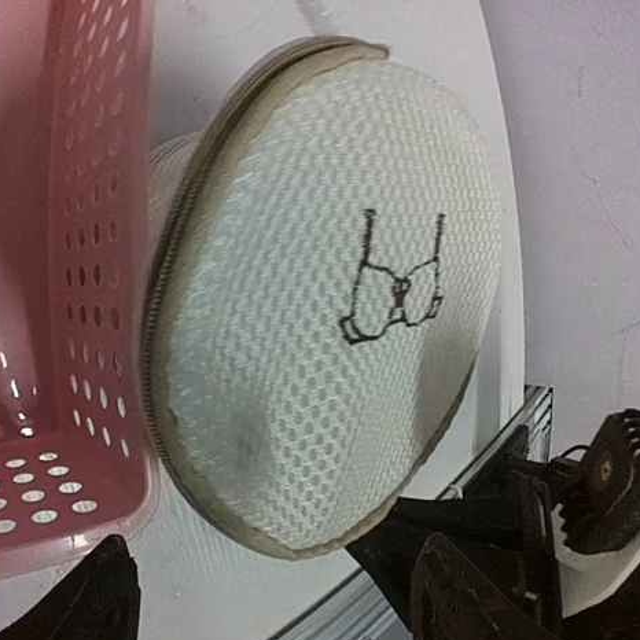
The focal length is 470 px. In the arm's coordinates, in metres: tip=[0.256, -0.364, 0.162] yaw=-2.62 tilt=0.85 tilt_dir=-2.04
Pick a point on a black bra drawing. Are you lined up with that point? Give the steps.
Black bra drawing: at (385, 298)
Where the gripper would land, going straight down: (126, 476)
Gap right in the image ≈ 0.053 m
Gap up in the image ≈ 0.058 m
Image right, in the arm's axes = (cos(yaw), sin(yaw)) = (cos(-2.62), sin(-2.62)) = (-0.867, -0.498)
Image up, in the arm's axes = (-sin(yaw), cos(yaw)) = (0.498, -0.867)
Move = gap right × image right + gap up × image up = 0.053 × (-0.867, -0.498) + 0.058 × (0.498, -0.867) = (-0.017, -0.077) m
Target = tip + move = (0.256, -0.364) + (-0.017, -0.077) = (0.239, -0.441) m
Distance to move = √((-0.017)² + (-0.077)²) = 0.079 m
Lined up (within 0.02 m)? 0.079 ≥ 0.02, so no
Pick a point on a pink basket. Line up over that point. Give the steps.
Pink basket: at (0, 109)
Where the gripper would land, going straight down: (126, 476)
Gap right in the image ≈ -0.036 m
Gap up in the image ≈ 0.146 m
Image right, in the arm's axes = (cos(yaw), sin(yaw)) = (cos(-2.62), sin(-2.62)) = (-0.867, -0.498)
Image up, in the arm's axes = (-sin(yaw), cos(yaw)) = (0.498, -0.867)
Move = gap right × image right + gap up × image up = -0.036 × (-0.867, -0.498) + 0.146 × (0.498, -0.867) = (0.104, -0.109) m
Target = tip + move = (0.256, -0.364) + (0.104, -0.109) = (0.360, -0.473) m
Distance to move = √(0.104² + (-0.109)²) = 0.151 m
Lined up already (within 0.02 m)? 0.151 ≥ 0.02, so no
